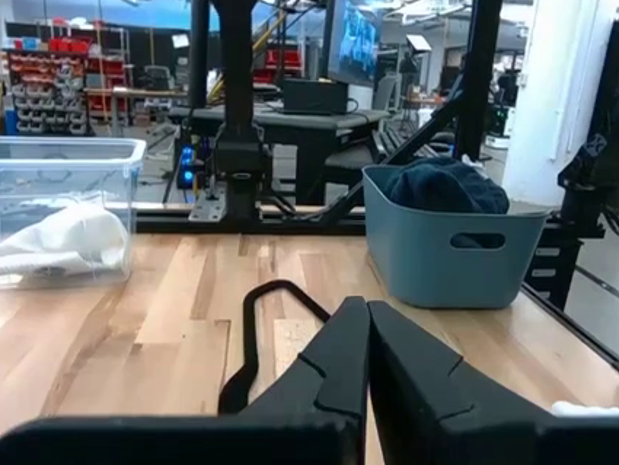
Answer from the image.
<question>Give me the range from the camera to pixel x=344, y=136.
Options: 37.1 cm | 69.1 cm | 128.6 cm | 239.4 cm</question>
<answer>128.6 cm</answer>
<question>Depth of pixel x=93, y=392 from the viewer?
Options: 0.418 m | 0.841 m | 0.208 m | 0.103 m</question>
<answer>0.418 m</answer>
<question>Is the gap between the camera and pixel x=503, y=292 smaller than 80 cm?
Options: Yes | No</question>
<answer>Yes</answer>
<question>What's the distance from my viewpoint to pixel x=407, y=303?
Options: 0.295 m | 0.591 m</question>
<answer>0.591 m</answer>
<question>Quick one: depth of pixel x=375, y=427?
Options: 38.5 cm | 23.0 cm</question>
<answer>38.5 cm</answer>
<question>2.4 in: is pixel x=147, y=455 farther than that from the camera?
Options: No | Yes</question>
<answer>No</answer>
